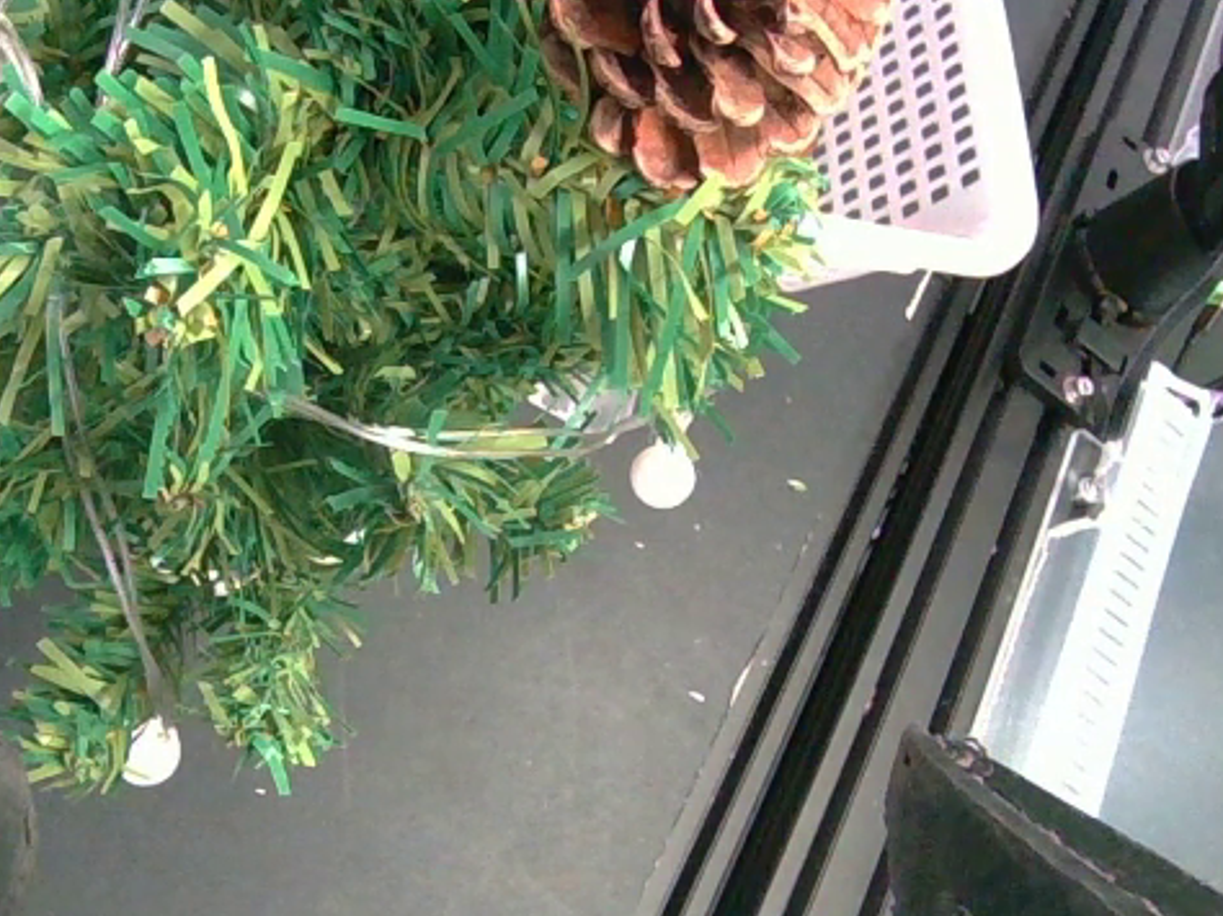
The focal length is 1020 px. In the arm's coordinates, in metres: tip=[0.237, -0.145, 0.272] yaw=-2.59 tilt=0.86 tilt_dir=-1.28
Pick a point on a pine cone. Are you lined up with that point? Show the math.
Pine cone: at (728, 11)
Where the gripper would land if lowered vertically: (237, 822)
Offset right in the image ≈ 0.024 m
Offset up in the image ≈ 0.084 m
Image right, in the arm's axes = (cos(yaw), sin(yaw)) = (cos(-2.59), sin(-2.59)) = (-0.852, -0.524)
Image up, in the arm's axes = (-sin(yaw), cos(yaw)) = (0.524, -0.852)
Move = offset right · image right + offset up · image up = 0.024 · (-0.852, -0.524) + 0.084 · (0.524, -0.852) = (0.024, -0.084) m
Goal = tip + move = (0.237, -0.145) + (0.024, -0.084) = (0.261, -0.229) m
Distance to move = √(0.024² + (-0.084)²) = 0.087 m
Lined up (within 0.02 m)? 0.087 ≥ 0.02, so no
